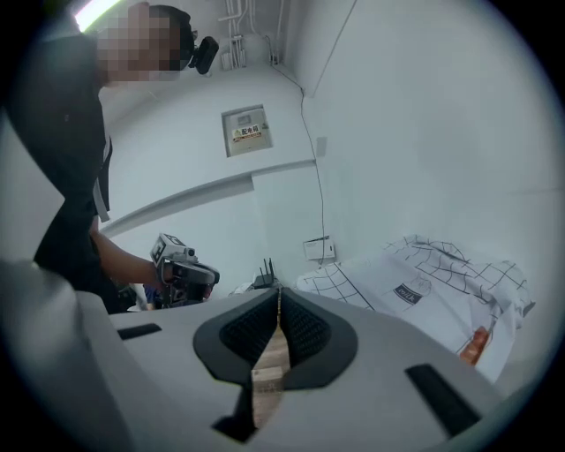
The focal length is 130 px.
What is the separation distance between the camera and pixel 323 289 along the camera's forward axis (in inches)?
16.67

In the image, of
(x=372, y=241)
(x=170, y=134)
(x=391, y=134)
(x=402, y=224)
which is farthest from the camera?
(x=170, y=134)

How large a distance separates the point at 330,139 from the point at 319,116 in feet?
0.986

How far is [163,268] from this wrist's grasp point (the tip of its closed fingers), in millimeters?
271

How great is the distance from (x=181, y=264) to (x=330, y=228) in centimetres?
132.5

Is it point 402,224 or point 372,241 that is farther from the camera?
point 372,241

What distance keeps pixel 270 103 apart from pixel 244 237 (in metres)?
1.473

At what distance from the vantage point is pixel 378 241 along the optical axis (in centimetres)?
79.2

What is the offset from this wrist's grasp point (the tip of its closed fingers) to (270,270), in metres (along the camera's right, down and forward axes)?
(-0.123, 0.429, 1.221)

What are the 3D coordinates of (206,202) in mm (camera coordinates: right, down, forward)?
(-808, -222, 1280)

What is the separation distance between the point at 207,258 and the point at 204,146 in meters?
1.177

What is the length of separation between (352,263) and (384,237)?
41.1 centimetres

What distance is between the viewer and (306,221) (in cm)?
133.8

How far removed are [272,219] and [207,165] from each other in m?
0.834

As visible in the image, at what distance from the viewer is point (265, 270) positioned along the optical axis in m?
1.405

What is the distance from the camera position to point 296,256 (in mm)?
1361

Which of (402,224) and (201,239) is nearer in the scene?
(402,224)

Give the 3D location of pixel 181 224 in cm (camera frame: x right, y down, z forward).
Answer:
(-111.4, 1.0, 125.7)

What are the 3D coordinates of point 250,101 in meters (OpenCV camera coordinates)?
(-0.360, -1.342, 1.132)

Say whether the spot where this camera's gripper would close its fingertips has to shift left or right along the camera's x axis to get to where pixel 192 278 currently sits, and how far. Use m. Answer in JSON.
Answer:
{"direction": "left", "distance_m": 0.176}

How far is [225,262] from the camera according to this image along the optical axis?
1344mm

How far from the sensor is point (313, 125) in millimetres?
1113

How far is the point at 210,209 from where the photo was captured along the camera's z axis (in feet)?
4.235

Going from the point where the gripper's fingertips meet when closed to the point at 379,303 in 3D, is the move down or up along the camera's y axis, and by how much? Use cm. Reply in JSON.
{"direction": "down", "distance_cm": 16.5}

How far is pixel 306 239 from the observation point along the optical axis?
135.5 centimetres

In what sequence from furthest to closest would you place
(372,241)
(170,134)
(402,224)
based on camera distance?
1. (170,134)
2. (372,241)
3. (402,224)
